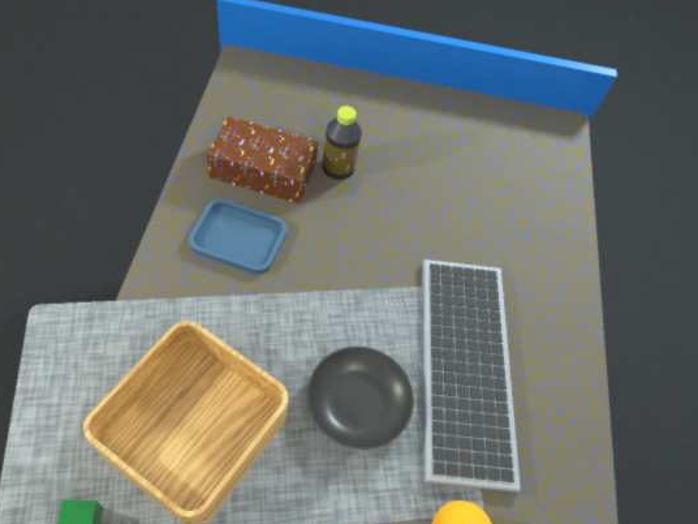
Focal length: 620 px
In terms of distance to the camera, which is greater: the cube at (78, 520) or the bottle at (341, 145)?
the bottle

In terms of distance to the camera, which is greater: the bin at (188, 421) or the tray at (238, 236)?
the tray

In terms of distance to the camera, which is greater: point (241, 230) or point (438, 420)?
point (241, 230)

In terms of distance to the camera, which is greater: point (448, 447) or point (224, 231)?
point (224, 231)

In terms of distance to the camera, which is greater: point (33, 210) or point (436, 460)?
point (33, 210)

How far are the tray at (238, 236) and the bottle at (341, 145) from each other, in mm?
232 mm

